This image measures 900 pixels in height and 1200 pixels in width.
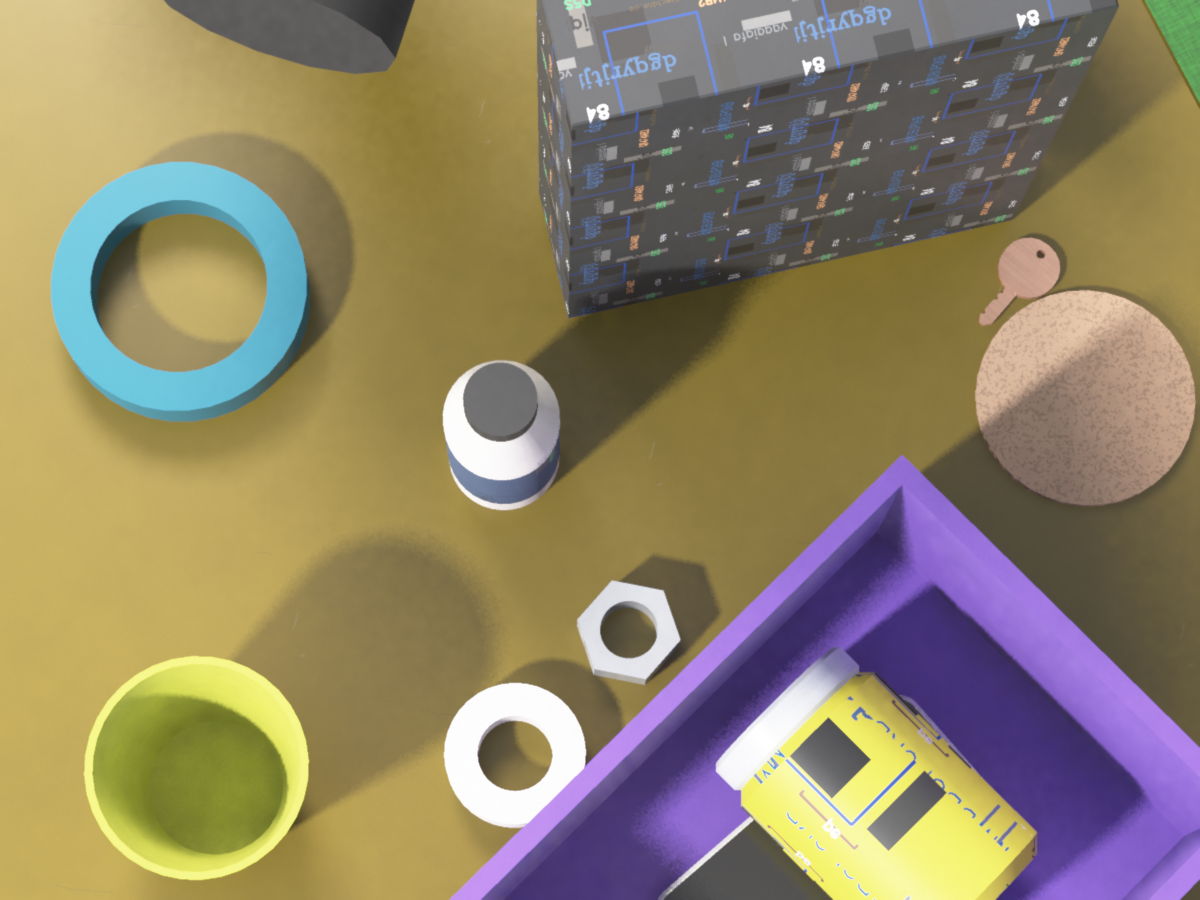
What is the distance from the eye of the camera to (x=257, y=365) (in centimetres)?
154.9

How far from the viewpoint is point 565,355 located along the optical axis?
1576mm

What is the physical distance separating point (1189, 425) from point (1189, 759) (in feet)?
0.645

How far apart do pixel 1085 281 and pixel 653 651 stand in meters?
0.253

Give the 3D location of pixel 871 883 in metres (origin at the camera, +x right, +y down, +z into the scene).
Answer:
(0.110, 0.175, 1.464)

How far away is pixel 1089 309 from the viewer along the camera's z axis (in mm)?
1579

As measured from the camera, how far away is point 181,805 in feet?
5.033

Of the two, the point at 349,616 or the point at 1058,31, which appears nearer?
the point at 1058,31

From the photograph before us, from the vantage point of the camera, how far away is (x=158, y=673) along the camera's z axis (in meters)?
1.461

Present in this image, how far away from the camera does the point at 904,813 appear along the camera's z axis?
1459mm

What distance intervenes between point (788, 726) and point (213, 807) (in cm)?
25.2

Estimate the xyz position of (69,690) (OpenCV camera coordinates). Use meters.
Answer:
(-0.226, 0.103, 1.547)

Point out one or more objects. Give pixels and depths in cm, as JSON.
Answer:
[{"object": "nut", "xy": [634, 600], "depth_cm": 153.6}, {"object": "cup", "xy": [196, 768], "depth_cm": 153.7}]

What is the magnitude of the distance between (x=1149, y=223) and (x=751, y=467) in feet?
0.678

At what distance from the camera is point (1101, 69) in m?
1.603

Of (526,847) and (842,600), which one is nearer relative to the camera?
(526,847)

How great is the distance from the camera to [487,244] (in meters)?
1.585
